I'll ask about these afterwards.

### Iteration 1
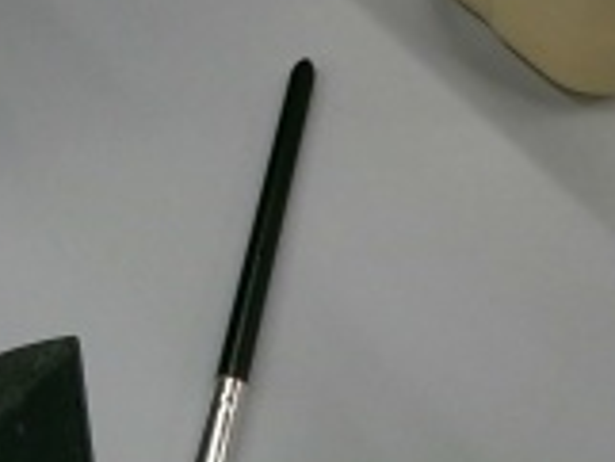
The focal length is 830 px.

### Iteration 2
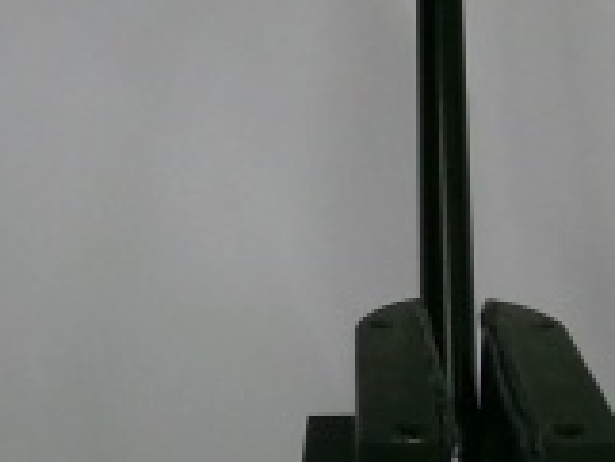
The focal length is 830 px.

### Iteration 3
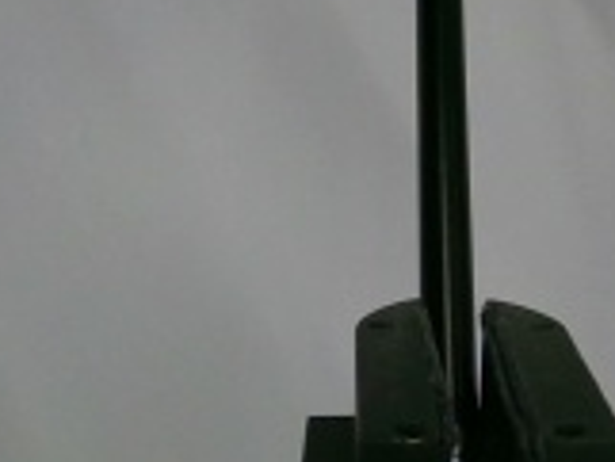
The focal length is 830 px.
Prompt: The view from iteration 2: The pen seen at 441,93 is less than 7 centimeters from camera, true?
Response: no

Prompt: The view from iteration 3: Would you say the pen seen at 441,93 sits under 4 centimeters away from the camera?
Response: no

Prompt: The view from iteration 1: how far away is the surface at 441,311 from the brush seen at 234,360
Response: The segment joining the brush seen at 234,360 and the surface at 441,311 has a length of 5.1 centimeters.

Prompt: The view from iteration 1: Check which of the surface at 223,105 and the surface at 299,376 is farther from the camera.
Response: In terms of distance to the camera, between the surface at 223,105 and the surface at 299,376 the larger belongs to the surface at 223,105.

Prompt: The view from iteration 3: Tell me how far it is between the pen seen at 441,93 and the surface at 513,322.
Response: In the real scene, the pen seen at 441,93 and the surface at 513,322 are separated by 3.0 centimeters, point to point.

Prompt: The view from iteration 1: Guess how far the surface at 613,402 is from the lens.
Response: Along the camera's viewing axis, the surface at 613,402 is 18.7 centimeters out.

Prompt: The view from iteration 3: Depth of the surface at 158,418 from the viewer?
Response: The surface at 158,418 sits 19.2 centimeters from the camera.

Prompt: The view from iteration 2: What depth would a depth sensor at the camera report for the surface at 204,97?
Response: By my estimate, the surface at 204,97 is 18.1 centimeters from the camera.

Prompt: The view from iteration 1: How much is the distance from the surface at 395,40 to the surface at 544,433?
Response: From the surface at 395,40 to the surface at 544,433 it is 12.9 centimeters.

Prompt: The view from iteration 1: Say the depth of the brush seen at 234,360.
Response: The distance from the camera to the brush seen at 234,360 is 19.1 centimeters.

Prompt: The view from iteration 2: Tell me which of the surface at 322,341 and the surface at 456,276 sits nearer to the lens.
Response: For the surface at 322,341 versus the surface at 456,276, closer to the camera is the surface at 456,276.

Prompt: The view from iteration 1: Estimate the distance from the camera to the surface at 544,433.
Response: From the lens, the surface at 544,433 is about 18.2 centimeters away.

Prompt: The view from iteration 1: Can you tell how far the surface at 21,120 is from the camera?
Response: Looking through the camera, the surface at 21,120 is about 23.6 centimeters away.

